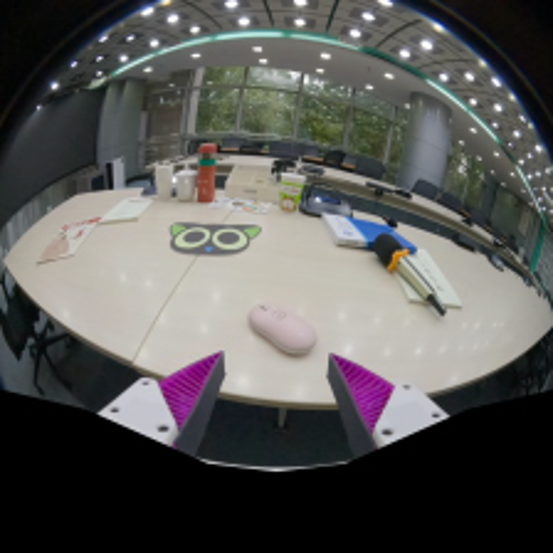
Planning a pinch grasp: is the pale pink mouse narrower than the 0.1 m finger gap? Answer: yes
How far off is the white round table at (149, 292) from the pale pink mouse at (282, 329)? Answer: 0.241 m
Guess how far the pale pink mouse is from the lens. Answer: 0.281 m
